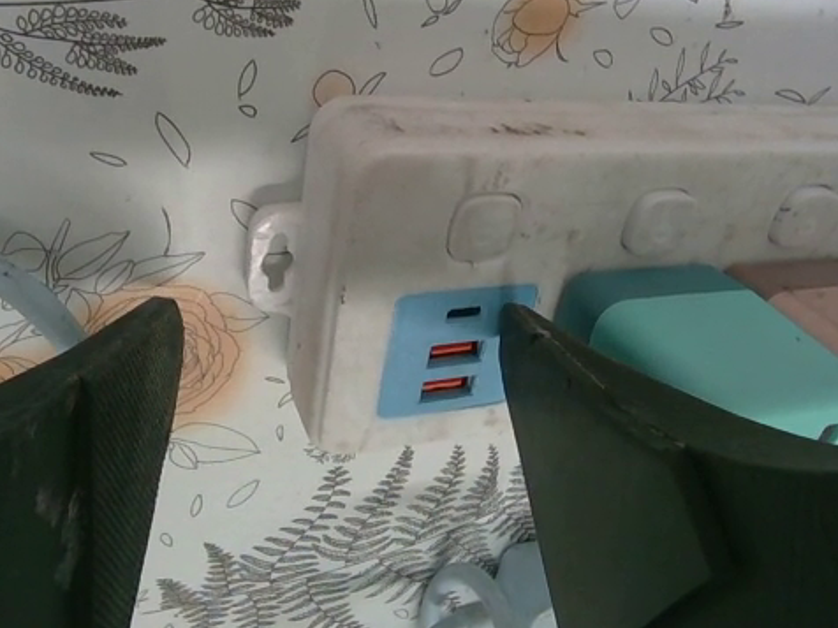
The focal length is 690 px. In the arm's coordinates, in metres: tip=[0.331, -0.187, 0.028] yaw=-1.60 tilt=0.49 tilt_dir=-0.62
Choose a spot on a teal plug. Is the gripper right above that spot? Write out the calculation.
Teal plug: at (708, 349)
Where the gripper would land: (336, 315)
Error right in the picture ≈ 0.060 m
Error up in the picture ≈ 0.006 m, after correcting for the viewing angle (in raw pixels, the point is below the landing spot)
Picture right, in the arm's axes = (cos(yaw), sin(yaw)) = (cos(-1.60), sin(-1.60)) = (-0.029, -1.000)
Picture up, in the arm's axes = (-sin(yaw), cos(yaw)) = (1.000, -0.029)
Move = error right × picture right + error up × picture up = 0.060 × (-0.029, -1.000) + 0.006 × (1.000, -0.029) = (0.004, -0.060) m
New position = tip + move = (0.331, -0.187) + (0.004, -0.060) = (0.335, -0.247) m
Distance to move = √(0.004² + (-0.060)²) = 0.060 m
Lined up (within 0.02 m)? 0.060 ≥ 0.02, so no
